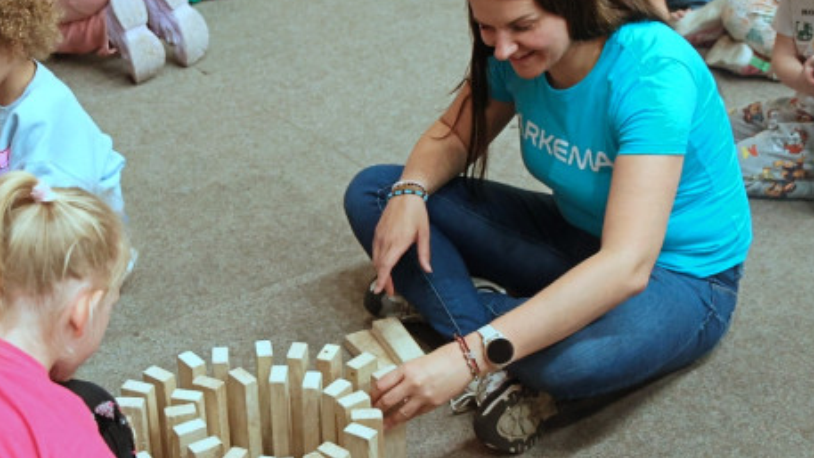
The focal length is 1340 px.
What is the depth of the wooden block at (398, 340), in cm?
266.6
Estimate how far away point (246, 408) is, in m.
2.289
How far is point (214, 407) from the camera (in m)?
2.289
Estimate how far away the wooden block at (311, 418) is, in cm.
229.9
